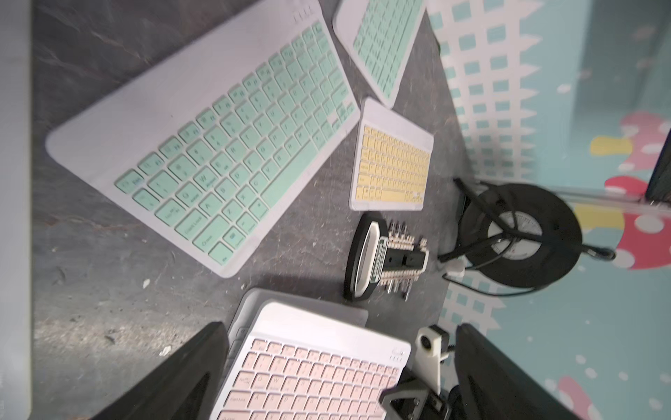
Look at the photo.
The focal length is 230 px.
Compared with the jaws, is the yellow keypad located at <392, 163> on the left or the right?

right

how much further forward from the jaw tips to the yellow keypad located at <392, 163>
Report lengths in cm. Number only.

31.9

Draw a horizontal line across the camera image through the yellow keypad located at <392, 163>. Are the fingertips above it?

no

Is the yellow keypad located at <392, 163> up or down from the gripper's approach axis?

down

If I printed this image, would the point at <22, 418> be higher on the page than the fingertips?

no

